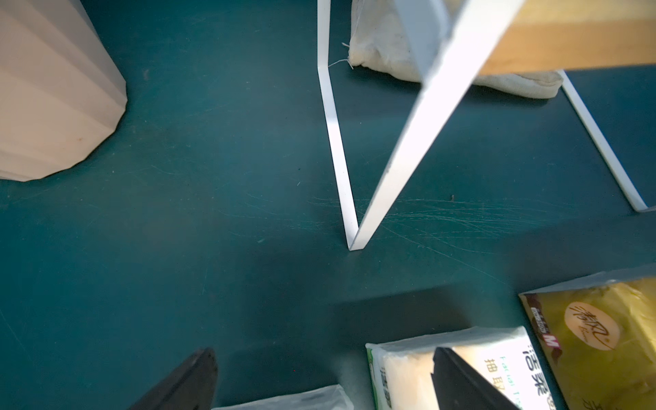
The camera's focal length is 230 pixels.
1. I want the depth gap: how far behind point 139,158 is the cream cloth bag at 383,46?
33 mm
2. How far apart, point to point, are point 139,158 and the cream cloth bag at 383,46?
258 mm
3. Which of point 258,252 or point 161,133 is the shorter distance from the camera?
point 258,252
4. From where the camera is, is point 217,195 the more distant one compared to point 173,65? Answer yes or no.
no
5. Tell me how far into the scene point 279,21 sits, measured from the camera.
268 mm
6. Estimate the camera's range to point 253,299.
174 mm
